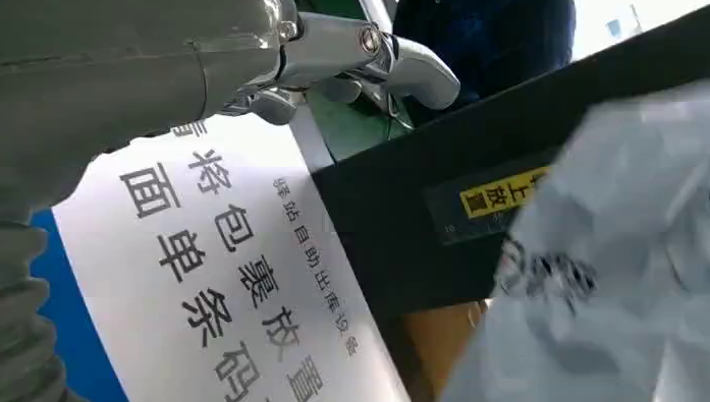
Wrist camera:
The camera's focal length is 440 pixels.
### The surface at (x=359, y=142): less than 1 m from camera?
Yes.

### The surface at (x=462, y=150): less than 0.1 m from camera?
No.

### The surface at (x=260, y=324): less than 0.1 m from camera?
No.

